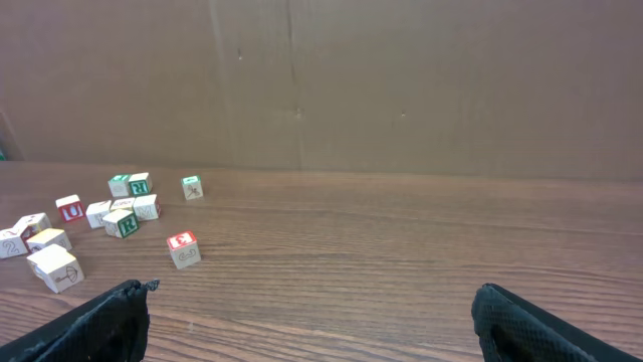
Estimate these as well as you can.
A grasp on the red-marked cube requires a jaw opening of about 3.3 cm.
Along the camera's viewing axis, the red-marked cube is 39.2 cm out.
